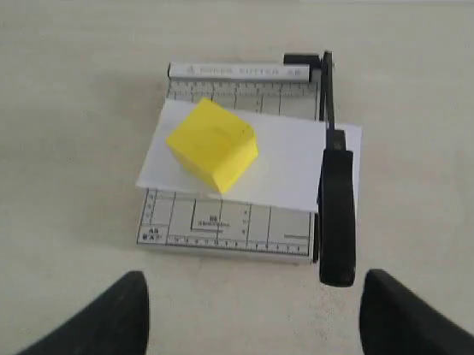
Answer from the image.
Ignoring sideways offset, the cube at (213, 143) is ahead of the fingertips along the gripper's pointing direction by eleven inches.
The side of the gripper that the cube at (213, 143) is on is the left.
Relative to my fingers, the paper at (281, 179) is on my right.
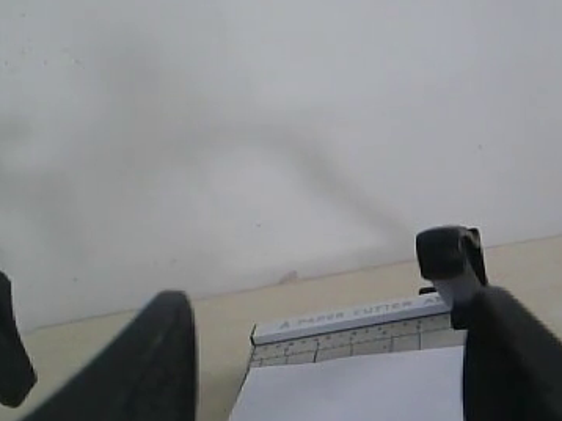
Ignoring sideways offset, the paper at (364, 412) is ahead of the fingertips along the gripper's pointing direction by twelve inches.
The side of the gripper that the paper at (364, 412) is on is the right.
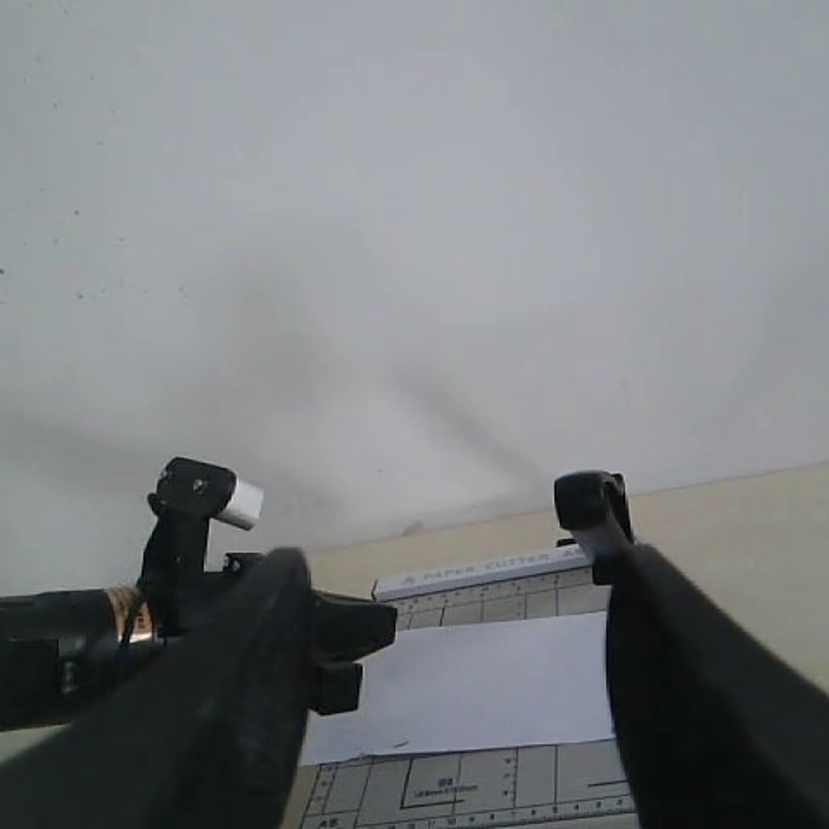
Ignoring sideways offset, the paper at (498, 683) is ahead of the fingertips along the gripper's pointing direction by twelve inches.
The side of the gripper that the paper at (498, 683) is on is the right.
